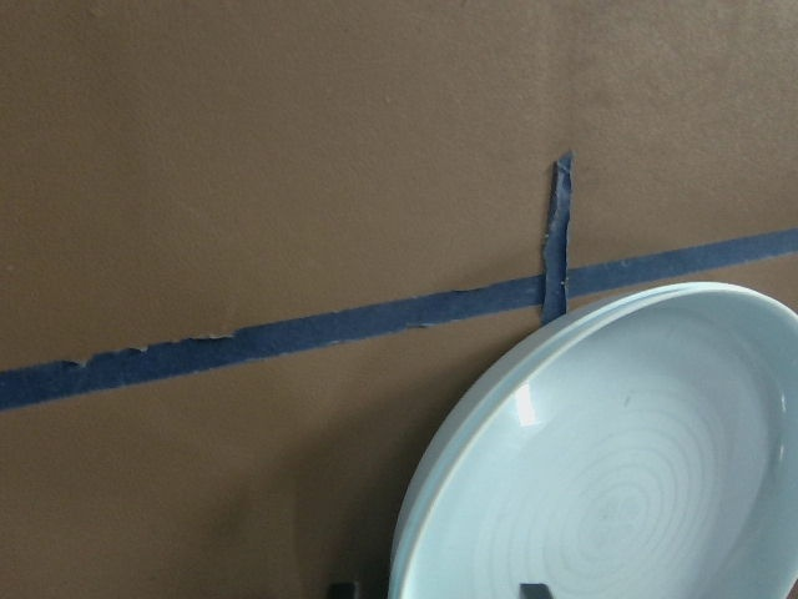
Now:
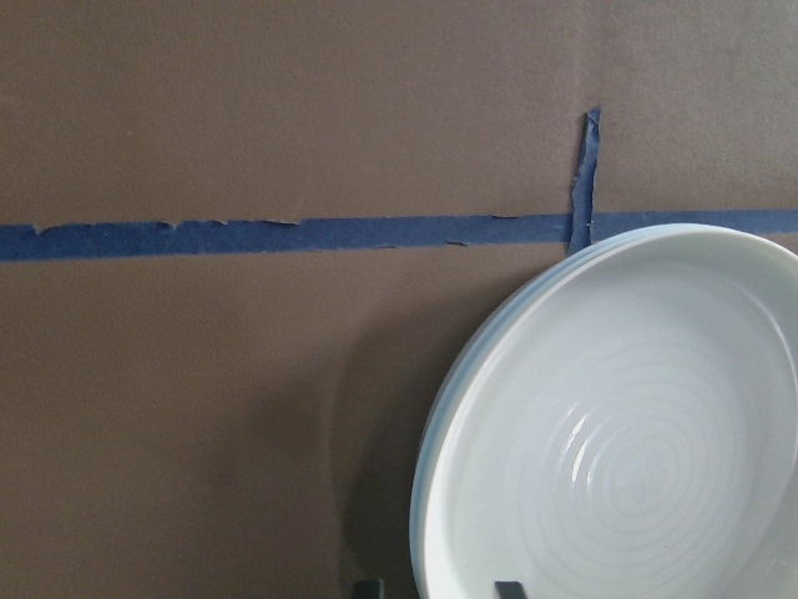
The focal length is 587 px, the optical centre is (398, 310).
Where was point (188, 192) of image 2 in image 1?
[96, 322]
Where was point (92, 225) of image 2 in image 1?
out of view
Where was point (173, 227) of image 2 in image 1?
[83, 364]
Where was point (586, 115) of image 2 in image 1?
[556, 164]
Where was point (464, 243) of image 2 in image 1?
[425, 325]
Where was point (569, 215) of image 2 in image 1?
[540, 276]
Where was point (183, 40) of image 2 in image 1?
[61, 146]
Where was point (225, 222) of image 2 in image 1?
[144, 348]
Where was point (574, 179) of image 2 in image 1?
[544, 236]
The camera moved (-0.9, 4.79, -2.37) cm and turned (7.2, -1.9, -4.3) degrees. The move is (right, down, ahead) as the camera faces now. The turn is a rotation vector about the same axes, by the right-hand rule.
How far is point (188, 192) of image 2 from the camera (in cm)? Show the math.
Match in image 1: (96, 322)
Lens distortion: small
With the camera's turn undone = (96, 322) rotated by (-7.2, 1.9, 4.3) degrees = (115, 374)
Parallax in y = 374 - 192 = 182 px
Pixels from centre = 374 - 310 = 64 px
Depth = (focal length · move down - pixels from centre · move ahead) / parallax = (587 · 4.79 - 64 · (-2.37)) / 182 = (2811.73 - (-151.68)) / 182 = 2963.41 / 182 = 16.3 cm
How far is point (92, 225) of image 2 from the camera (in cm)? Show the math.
Match in image 1: out of view, so can't triangulate
Estimated depth ≈ 15.8 cm
